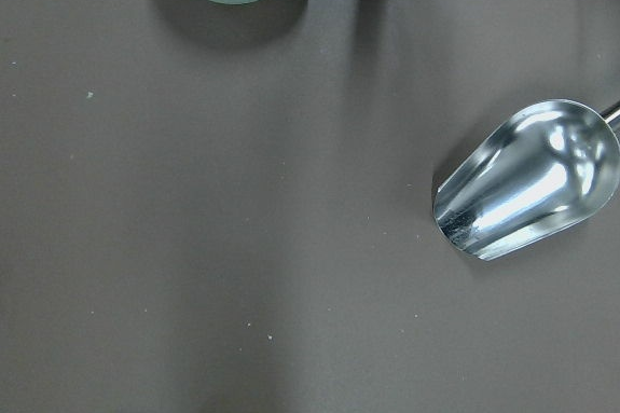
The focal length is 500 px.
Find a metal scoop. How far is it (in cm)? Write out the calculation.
Location: (545, 171)
Edge pixels: (547, 102), (595, 211)
Apparent size = √((595 - 547)² + (211 - 102)²) = 119 px
True size ≈ 9.2 cm
Distance = focal length · true size / apparent size = 500 · 9.2 / 119 = 38.7 cm
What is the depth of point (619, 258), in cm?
41.7
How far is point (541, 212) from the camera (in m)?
0.395
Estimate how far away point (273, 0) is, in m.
0.430
